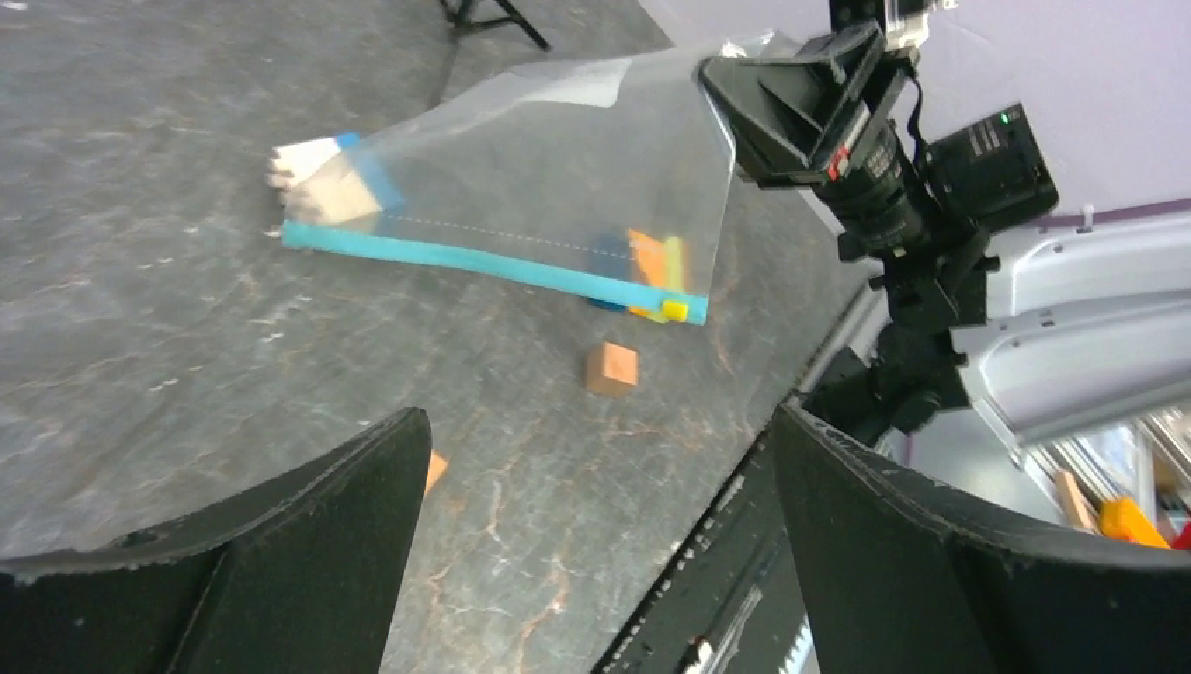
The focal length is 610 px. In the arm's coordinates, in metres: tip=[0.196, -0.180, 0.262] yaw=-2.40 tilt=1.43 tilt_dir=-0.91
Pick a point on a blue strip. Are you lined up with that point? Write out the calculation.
Blue strip: at (627, 294)
Spot straight below the gripper: (373, 573)
Offset right in the image ≈ 0.091 m
Offset up in the image ≈ 0.141 m
Image right, in the arm's axes = (cos(yaw), sin(yaw)) = (cos(-2.40), sin(-2.40)) = (-0.737, -0.675)
Image up, in the arm's axes = (-sin(yaw), cos(yaw)) = (0.675, -0.737)
Move = offset right × image right + offset up × image up = 0.091 × (-0.737, -0.675) + 0.141 × (0.675, -0.737) = (0.028, -0.165) m
Target = tip + move = (0.196, -0.180) + (0.028, -0.165) = (0.224, -0.345) m
Distance to move = √(0.028² + (-0.165)²) = 0.167 m
Lined up (within 0.02 m)? 0.167 ≥ 0.02, so no
